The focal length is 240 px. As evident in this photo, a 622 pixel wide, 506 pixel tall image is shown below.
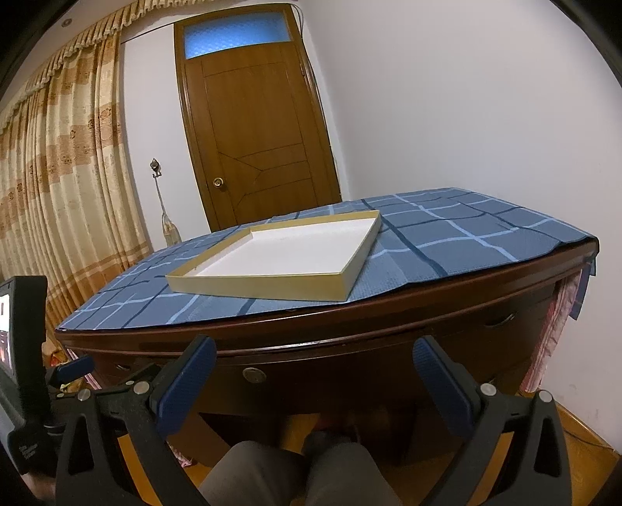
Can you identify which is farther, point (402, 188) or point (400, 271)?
point (402, 188)

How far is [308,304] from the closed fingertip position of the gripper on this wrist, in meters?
0.097

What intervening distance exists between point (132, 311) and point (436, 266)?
1.430ft

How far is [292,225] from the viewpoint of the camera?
0.499 m

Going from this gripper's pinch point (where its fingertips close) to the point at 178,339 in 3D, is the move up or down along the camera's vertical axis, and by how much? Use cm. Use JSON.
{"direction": "down", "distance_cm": 5.0}

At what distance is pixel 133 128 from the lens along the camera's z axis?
109.9 cm

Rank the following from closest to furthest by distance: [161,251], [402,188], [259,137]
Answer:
[161,251], [402,188], [259,137]

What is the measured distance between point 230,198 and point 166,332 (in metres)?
1.458

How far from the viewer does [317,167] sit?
1.675 m

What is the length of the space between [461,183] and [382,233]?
1.812 ft

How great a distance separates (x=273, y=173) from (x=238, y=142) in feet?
1.126

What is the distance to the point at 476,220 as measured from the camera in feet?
1.076

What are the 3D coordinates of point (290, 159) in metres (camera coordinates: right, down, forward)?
(-0.161, -0.773, 1.590)

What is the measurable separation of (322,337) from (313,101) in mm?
1835

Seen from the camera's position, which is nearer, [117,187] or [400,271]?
[400,271]

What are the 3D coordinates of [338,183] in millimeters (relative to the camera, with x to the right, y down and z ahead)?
(194, -643, 1767)

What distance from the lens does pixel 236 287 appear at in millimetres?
265

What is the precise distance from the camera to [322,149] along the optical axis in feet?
5.395

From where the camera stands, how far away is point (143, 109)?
108.1 centimetres

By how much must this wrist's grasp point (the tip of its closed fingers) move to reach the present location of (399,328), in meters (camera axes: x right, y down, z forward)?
(0.085, 0.025, 0.094)

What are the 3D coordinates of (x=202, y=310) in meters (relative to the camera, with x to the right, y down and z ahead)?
(-0.133, 0.052, 0.262)

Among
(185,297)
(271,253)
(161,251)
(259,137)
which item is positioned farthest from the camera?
(259,137)

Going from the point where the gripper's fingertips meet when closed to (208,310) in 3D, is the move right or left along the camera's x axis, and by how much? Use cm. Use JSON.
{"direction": "left", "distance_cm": 12.4}

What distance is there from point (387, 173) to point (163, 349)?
4.003 feet

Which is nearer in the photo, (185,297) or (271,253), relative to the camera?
(185,297)

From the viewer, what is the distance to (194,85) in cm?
116.9

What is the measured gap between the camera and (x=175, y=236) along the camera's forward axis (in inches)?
56.97
